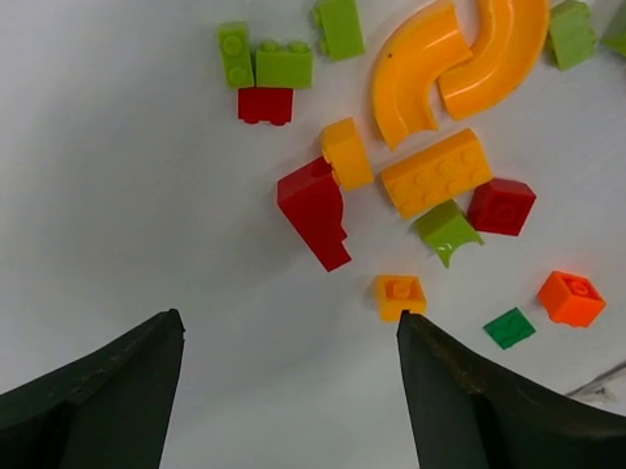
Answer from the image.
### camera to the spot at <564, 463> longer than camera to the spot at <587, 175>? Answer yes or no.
no

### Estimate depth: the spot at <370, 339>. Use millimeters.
approximately 213 millimetres

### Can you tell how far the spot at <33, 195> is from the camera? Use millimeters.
approximately 170 millimetres

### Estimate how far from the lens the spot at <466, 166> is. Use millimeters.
approximately 162 millimetres

